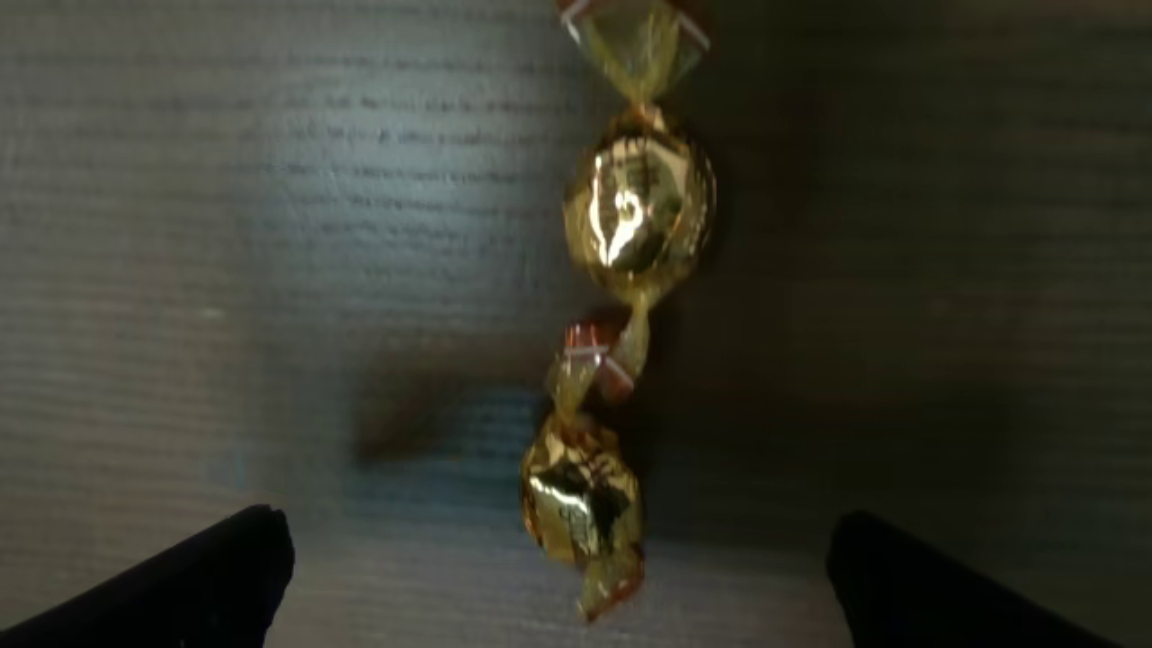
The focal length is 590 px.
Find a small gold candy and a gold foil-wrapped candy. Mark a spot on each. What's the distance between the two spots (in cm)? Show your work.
Small gold candy: pixel (641, 189), depth ≈ 8.4 cm
Gold foil-wrapped candy: pixel (578, 479), depth ≈ 9.6 cm
Offset in the image plane ≈ 4.5 cm
Depth offset = 9.6 - 8.4 = 1.2 cm
Distance = sqrt(offset in the image plane^2 + depth offset^2) = sqrt(4.5^2 + 1.2^2) = 4.7 cm
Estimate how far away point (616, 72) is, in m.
0.086
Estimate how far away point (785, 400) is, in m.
0.104
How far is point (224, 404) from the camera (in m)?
0.111
